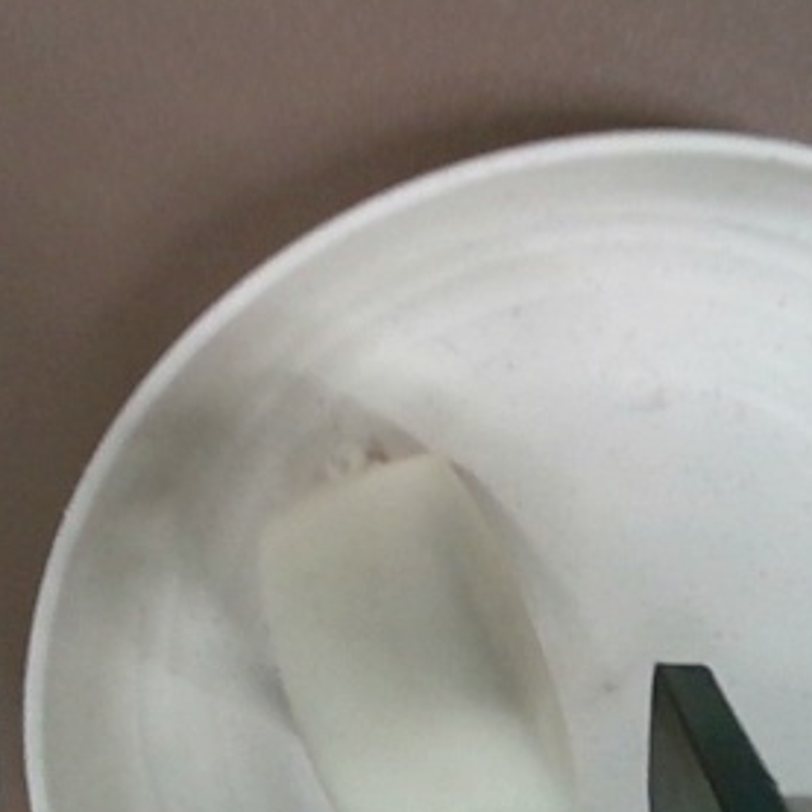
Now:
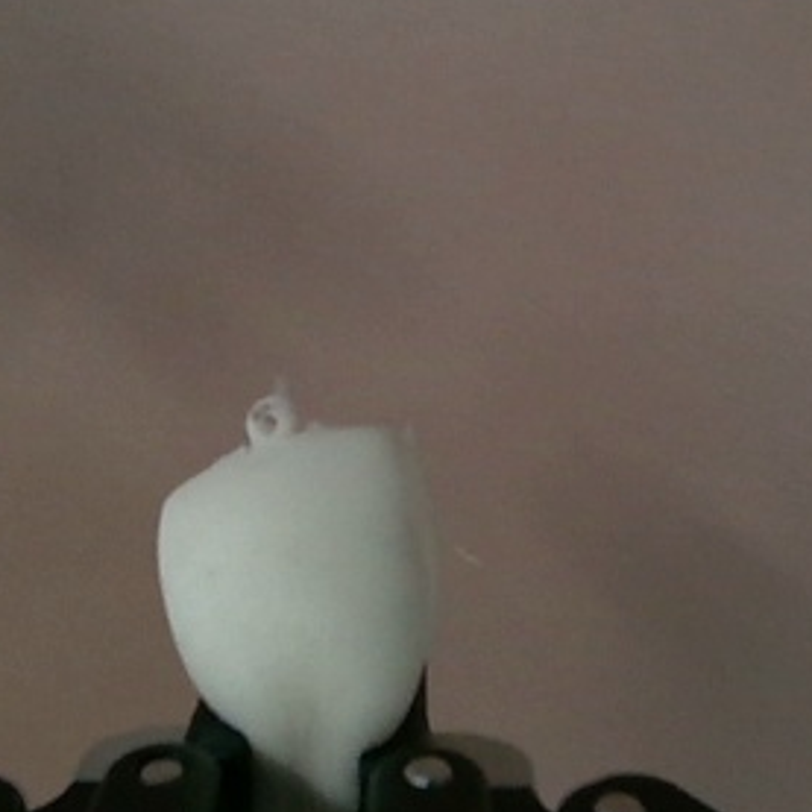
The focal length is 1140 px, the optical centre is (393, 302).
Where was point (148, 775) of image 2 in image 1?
on the gripper
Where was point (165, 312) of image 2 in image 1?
out of view
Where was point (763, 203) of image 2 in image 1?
out of view
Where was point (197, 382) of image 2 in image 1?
out of view
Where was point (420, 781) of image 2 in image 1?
on the gripper
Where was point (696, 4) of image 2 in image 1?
out of view
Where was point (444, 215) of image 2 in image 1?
out of view
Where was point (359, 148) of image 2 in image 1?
out of view
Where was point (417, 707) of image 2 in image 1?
on the gripper
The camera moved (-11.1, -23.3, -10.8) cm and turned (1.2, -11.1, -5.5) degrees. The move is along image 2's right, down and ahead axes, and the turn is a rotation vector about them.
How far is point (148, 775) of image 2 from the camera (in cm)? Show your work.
Same point in image 1: it moves with the camera, so can't triangulate
Depth by eye ≈ 11.7 cm
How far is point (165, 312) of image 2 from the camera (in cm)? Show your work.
Same point in image 1: out of view, so can't triangulate
Depth by eye ≈ 30.6 cm
